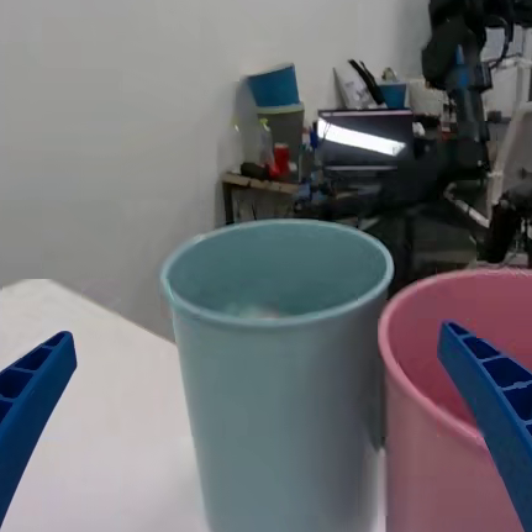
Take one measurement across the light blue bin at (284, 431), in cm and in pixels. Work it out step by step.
Real size: about 13.4 cm
Edge pixels: (187, 399), (379, 399)
Size in the image = 379 - 187 = 192 px
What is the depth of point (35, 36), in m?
1.29
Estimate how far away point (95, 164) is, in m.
1.50
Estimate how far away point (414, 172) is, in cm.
53.9
